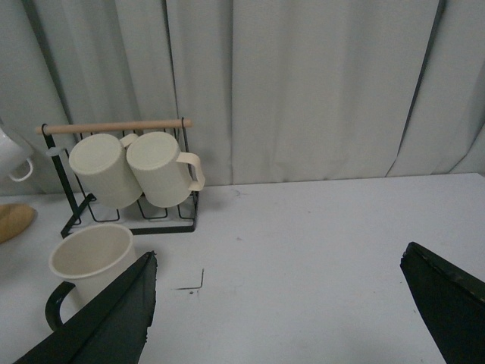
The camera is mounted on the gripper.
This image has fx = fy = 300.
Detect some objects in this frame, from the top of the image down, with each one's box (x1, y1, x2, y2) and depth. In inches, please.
gray curtain: [0, 0, 485, 195]; 20.5 in
black wire dish rack: [36, 118, 199, 237]; 21.3 in
wooden object: [36, 119, 193, 135]; 18.5 in
white mug: [0, 125, 33, 182]; 18.8 in
white mug: [127, 131, 205, 208]; 16.6 in
white mug: [69, 133, 142, 209]; 16.5 in
wooden object: [0, 204, 36, 243]; 21.8 in
white mug: [49, 224, 136, 309]; 16.0 in

